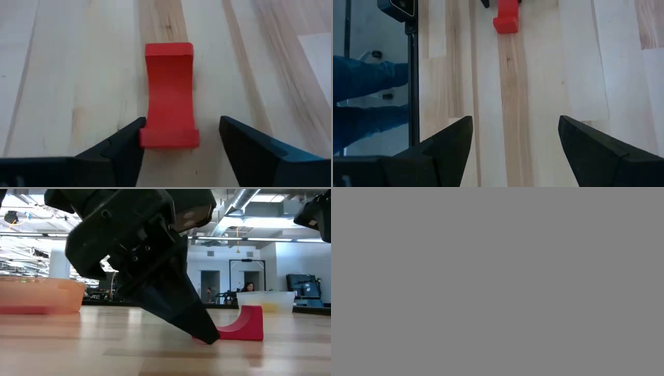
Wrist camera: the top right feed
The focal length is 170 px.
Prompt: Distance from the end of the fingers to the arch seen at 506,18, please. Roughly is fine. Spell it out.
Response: six inches

